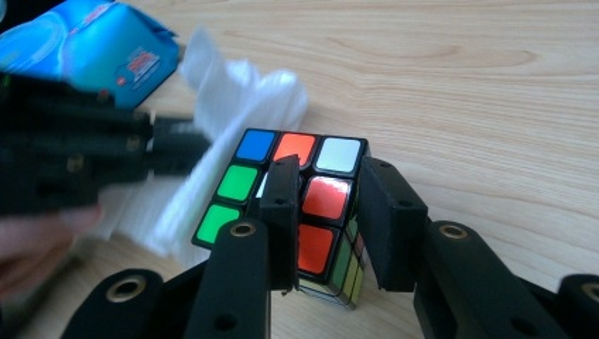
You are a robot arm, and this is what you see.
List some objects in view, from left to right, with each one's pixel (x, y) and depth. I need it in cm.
blue wet wipes pack: [91, 45]; 23.7 cm
rubik's cube: [331, 253]; 10.0 cm

